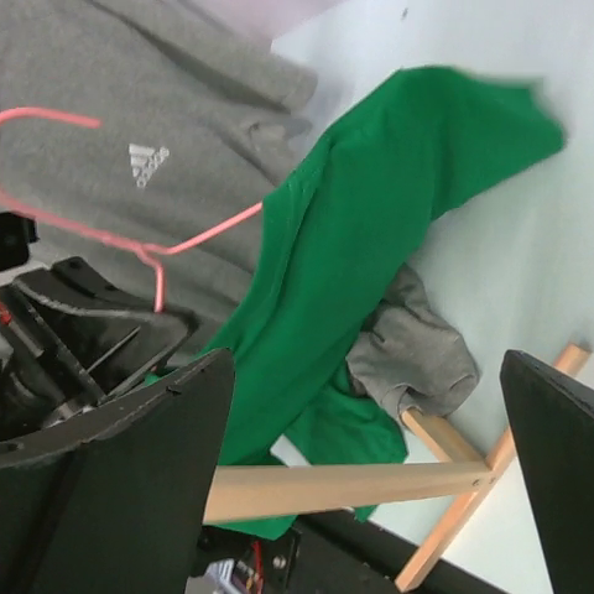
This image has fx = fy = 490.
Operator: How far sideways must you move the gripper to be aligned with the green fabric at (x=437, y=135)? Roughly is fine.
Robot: right 5cm
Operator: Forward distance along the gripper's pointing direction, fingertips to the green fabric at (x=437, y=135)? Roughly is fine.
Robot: 25cm
